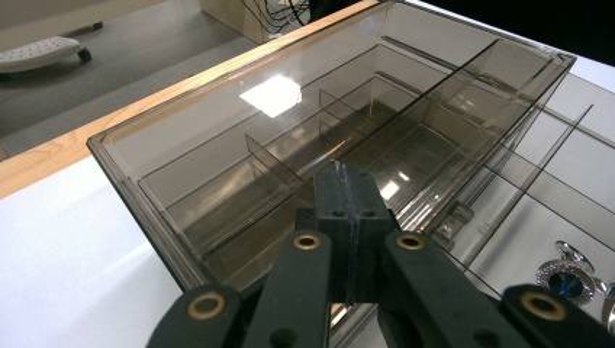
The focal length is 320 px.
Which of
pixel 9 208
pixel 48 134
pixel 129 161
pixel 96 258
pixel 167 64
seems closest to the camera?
pixel 129 161

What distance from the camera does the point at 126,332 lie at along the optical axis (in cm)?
18.5

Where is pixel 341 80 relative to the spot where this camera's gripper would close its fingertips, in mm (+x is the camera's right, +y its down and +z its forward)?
(18, -85, 148)

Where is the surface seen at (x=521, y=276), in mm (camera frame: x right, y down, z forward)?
(140, 67, 204)

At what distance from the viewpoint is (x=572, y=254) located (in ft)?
0.70

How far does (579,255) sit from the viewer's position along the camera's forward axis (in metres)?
0.21

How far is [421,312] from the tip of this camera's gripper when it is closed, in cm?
6.2

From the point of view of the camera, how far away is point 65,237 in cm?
22.6

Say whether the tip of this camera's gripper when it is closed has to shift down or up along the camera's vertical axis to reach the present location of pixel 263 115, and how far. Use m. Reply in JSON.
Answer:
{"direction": "up", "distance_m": 0.048}

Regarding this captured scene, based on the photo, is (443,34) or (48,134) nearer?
(443,34)

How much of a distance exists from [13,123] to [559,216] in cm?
167.2

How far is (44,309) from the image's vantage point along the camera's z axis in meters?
0.20

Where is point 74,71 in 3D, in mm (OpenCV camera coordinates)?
(-1077, -473, 1441)

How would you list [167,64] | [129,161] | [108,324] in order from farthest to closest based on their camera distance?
1. [167,64]
2. [108,324]
3. [129,161]

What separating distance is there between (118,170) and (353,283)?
108 mm

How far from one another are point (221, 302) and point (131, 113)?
346 millimetres

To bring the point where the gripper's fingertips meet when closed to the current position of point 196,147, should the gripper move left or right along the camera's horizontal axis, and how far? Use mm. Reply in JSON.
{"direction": "left", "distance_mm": 77}

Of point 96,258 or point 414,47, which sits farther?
point 414,47

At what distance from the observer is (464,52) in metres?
0.22

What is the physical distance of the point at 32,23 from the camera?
974 mm

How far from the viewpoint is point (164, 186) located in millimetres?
187

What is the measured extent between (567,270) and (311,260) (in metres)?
0.22

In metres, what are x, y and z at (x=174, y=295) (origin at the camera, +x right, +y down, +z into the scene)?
(-0.085, 0.077, 0.199)

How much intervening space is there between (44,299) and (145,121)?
142mm

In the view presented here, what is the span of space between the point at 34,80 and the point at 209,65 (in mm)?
776

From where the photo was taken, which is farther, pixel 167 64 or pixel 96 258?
pixel 167 64

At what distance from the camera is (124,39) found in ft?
5.33
